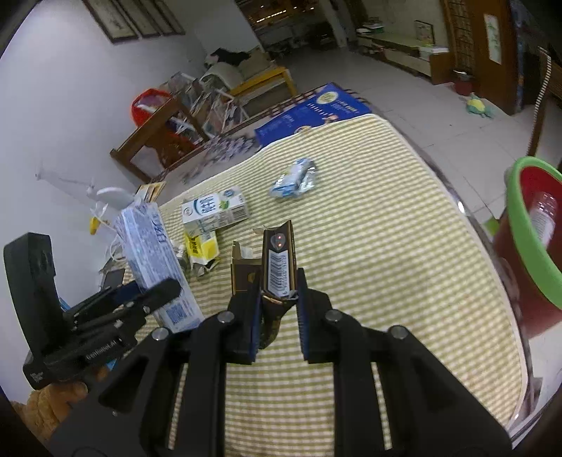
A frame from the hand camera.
**Measure the straight-line distance from pixel [113, 267] to pixel [330, 76]. Measure in meters.**
around 3.139 m

**Measure the straight-line distance from pixel [402, 156] to pixel [428, 123]. Measure in meters.**
around 1.520 m

**Measure the straight-line distance from pixel [437, 127] to pixel [355, 167]. Measure in meters.**
around 1.536 m

**Which has the lower depth value, pixel [355, 167] or pixel [113, 267]?**
pixel [355, 167]

**farther from camera: pixel [330, 76] than pixel [402, 156]?**
yes

**Say which is nearer to the lens: pixel [330, 326] or pixel [428, 123].**
pixel [330, 326]

